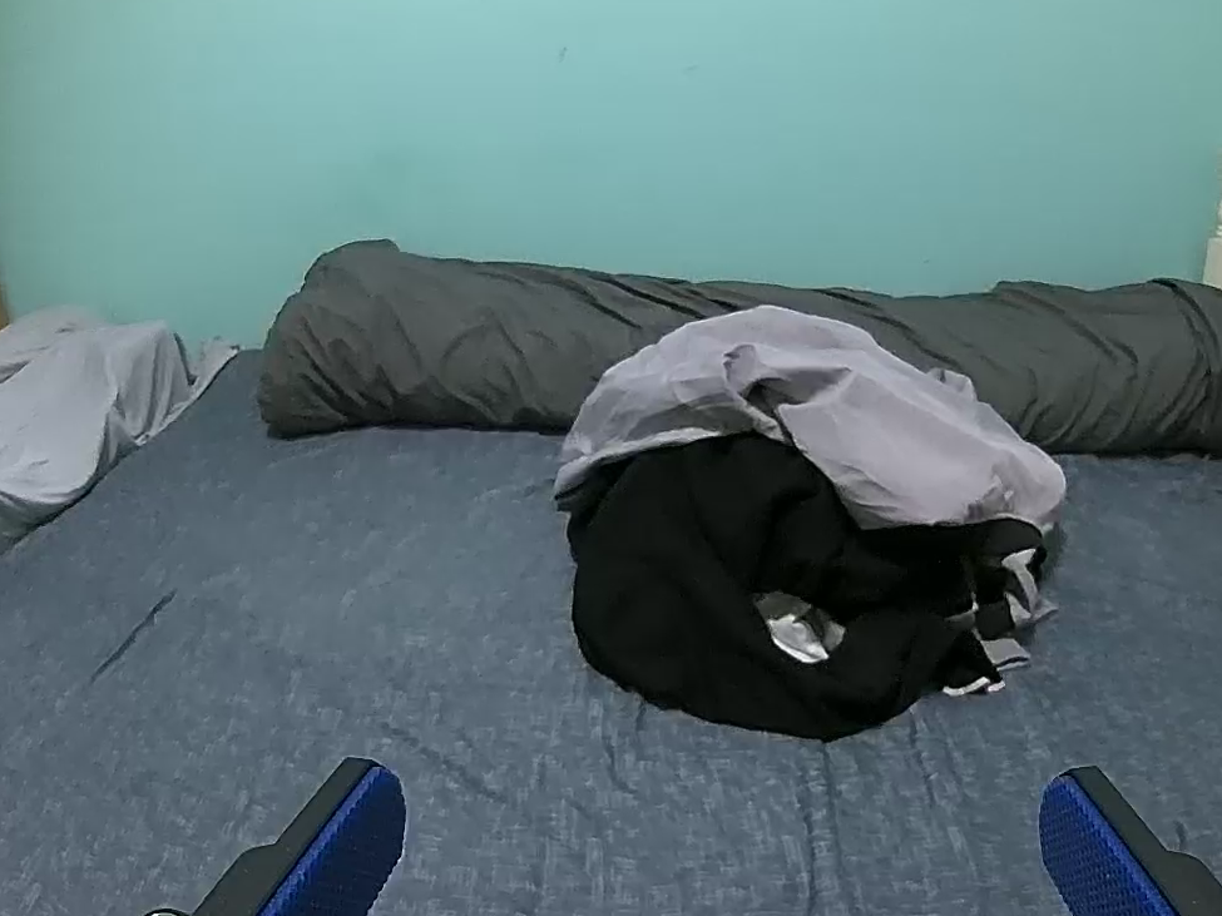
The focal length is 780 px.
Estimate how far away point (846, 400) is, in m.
0.669
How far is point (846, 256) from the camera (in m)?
1.273
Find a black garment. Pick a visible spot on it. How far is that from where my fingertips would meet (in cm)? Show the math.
Where the fingertips would meet: at (716, 739), depth ≈ 13.1 cm
Black garment: at (679, 533), depth ≈ 69.4 cm
Ahead = object depth − fingertip depth = 69.4 − 13.1 = 56.3 cm
Right of the fingertips ≈ -3.4 cm
Down from the fingertips ≈ -3.8 cm
Total distance = √(ahead² + right² + down²) = √(56.3² + (-3.4)² + (-3.8)²) = 56.5 cm
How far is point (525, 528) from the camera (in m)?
0.855
